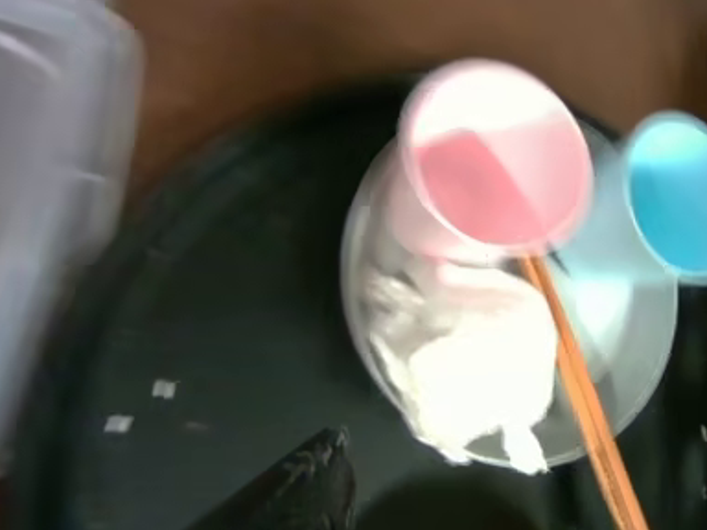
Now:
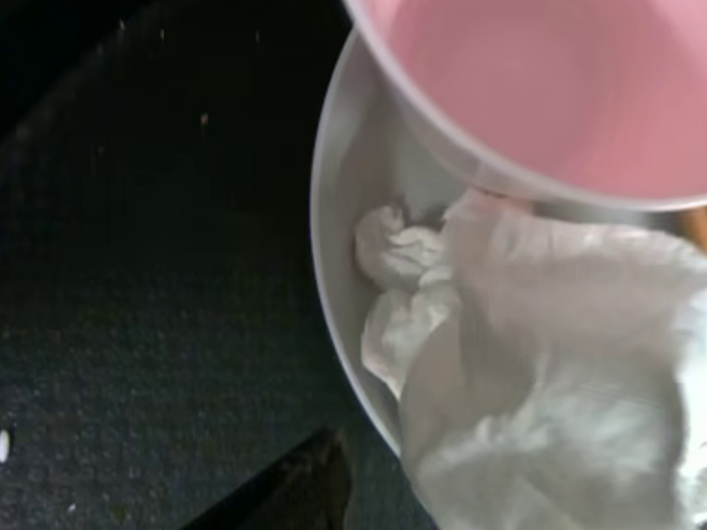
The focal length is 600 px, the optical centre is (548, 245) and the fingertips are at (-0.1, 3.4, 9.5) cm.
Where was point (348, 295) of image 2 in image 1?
[360, 310]
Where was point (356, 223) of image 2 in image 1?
[361, 276]
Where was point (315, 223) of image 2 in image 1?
[347, 274]
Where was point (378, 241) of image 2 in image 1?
[372, 286]
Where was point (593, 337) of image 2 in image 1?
[485, 315]
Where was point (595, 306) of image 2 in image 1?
[480, 306]
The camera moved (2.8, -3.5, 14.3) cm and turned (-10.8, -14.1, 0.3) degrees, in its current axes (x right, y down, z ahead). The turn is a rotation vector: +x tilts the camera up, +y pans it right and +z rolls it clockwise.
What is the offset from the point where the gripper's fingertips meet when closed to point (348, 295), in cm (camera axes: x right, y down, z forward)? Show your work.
Same point in image 1: (360, 310)
Lens distortion: small
Corrected for the turn = (360, 310) rotated by (10.8, 14.1, -0.3) degrees = (514, 196)
Disparity in x = 514 - 348 = 166 px
Pixels from centre = 514 - 548 = -34 px
Depth = (focal length * move right - pixels from centre * move ahead) / disparity = (600 * 2.8 - (-34) * 14.3) / 166 = (1680 - (-486.2)) / 166 = 2166.2 / 166 = 13.0 cm
Right of the camera = (x - centre x) * depth / focal length = (348 - 548) * 13.0 / 600 = -4.3 cm
Down from the camera = (y - centre y) * depth / focal length = (295 - 245) * 13.0 / 600 = 1.1 cm
Offset = (right, down, depth) - fingertips = (-4.3, 1.1, 13.0) - (-0.1, 3.4, 9.5) = (-4.2, -2.3, 3.5) cm
Would the fingertips close on that exact spot? no
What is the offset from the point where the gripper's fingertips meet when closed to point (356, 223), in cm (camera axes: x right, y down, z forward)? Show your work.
Same point in image 1: (361, 276)
Lens distortion: small
Corrected for the turn = (361, 276) rotated by (10.8, 14.1, -0.3) degrees = (514, 163)
Disparity in x = 514 - 356 = 158 px
Pixels from centre = 514 - 548 = -34 px
Depth = (focal length * move right - pixels from centre * move ahead) / disparity = (600 * 2.8 - (-34) * 14.3) / 158 = (1680 - (-486.2)) / 158 = 2166.2 / 158 = 13.7 cm
Right of the camera = (x - centre x) * depth / focal length = (356 - 548) * 13.7 / 600 = -4.4 cm
Down from the camera = (y - centre y) * depth / focal length = (223 - 245) * 13.7 / 600 = -0.5 cm
Offset = (right, down, depth) - fingertips = (-4.4, -0.5, 13.7) - (-0.1, 3.4, 9.5) = (-4.3, -3.9, 4.2) cm
Would the fingertips close on that exact spot? no
